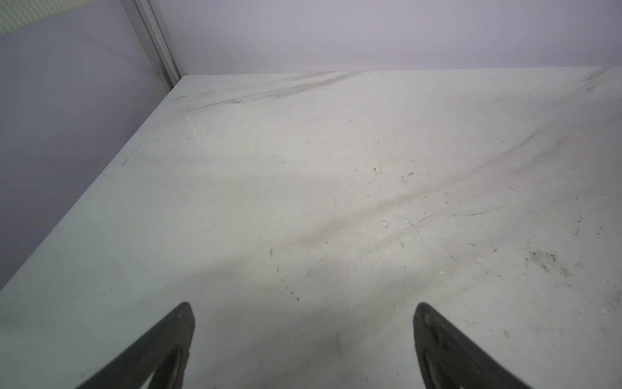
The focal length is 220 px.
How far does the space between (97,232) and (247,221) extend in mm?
132

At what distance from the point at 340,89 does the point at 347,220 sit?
22.1 centimetres

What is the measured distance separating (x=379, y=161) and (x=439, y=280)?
11.9 centimetres

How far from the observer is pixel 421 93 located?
0.314m

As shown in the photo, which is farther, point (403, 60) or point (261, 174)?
point (403, 60)

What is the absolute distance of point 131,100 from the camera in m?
0.313

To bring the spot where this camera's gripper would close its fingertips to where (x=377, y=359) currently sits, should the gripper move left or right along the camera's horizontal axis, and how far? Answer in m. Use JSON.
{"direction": "right", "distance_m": 0.043}

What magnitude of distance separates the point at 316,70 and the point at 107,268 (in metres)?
0.373

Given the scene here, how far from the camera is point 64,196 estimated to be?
221 mm

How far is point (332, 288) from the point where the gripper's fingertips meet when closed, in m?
0.066

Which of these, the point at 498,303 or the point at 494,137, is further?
the point at 494,137

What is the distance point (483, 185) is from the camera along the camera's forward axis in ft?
0.676

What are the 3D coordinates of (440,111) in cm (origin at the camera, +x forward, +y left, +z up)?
(28.4, -17.5, 9.6)

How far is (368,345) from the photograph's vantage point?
0.134 meters

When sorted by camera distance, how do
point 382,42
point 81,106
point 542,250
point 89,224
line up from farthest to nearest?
point 382,42 → point 81,106 → point 89,224 → point 542,250

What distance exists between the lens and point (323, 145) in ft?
0.829

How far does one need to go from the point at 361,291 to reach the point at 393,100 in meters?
0.253

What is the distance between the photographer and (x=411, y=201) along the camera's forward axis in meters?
0.199

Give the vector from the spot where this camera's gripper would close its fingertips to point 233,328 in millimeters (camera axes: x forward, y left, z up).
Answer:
(49, 46, -33)

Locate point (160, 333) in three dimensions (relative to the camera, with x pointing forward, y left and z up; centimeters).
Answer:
(7.5, 5.0, -4.6)

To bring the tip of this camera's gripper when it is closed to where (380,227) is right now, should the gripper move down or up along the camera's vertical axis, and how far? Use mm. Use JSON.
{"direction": "up", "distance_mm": 22}

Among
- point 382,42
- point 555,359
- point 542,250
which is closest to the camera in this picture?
point 555,359

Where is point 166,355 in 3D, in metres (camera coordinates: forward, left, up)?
(0.077, 0.049, -0.054)

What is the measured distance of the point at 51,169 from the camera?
215 mm

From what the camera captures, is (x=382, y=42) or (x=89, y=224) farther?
(x=382, y=42)

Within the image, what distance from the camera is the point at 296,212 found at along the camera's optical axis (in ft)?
0.646

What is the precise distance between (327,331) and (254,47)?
41.0 centimetres
